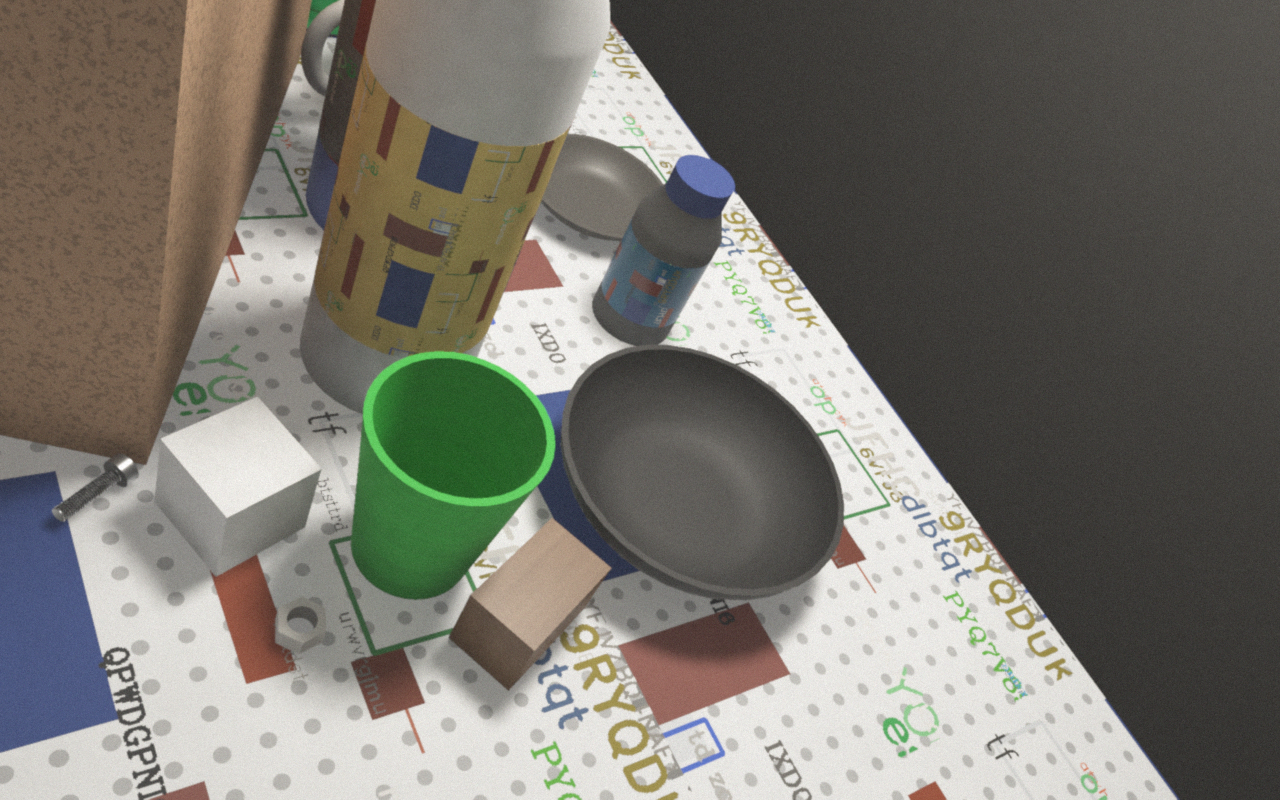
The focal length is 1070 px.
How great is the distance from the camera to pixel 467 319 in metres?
0.425

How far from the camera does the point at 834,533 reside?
18.37 inches

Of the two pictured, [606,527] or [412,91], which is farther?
[606,527]

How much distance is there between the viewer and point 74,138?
0.968ft

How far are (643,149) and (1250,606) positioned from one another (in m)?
0.494

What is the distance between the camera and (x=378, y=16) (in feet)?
1.142

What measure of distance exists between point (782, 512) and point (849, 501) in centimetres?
5.4

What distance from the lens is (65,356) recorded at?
35.8 centimetres

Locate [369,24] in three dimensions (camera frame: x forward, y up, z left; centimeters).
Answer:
(43.8, 15.4, 11.1)

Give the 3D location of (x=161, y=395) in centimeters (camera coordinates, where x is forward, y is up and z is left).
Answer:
(39.5, 0.2, 17.7)

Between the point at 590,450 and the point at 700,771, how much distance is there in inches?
5.72

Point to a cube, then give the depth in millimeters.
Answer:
(235,484), 366 millimeters

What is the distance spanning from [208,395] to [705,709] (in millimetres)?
236

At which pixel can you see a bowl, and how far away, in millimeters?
[700,473], 501 millimeters

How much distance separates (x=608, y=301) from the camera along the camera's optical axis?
538mm

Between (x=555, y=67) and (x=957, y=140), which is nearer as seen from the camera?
(x=555, y=67)

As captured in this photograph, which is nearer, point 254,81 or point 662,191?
point 254,81

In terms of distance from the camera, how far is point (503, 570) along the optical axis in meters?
0.392

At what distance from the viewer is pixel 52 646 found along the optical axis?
347mm
